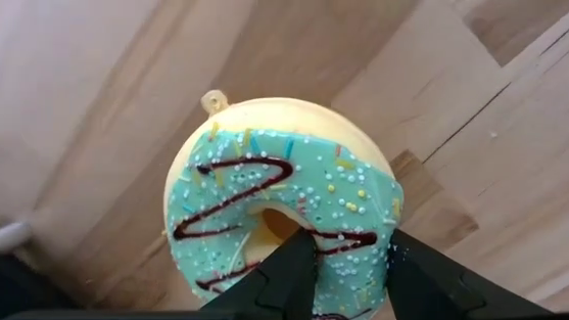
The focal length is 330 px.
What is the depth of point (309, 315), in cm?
9.0
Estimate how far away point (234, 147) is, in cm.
9.2
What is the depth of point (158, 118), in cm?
14.1
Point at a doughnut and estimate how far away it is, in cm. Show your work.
Pixel: (284, 194)
Edges: (171, 167), (387, 251)
Size in the image = √((387 - 171)² + (251 - 167)²) = 232 px
Actual size ≈ 7.1 cm
Distance from the camera = focal length · actual size / size in the image = 330 · 7.1 / 232 = 10.1 cm
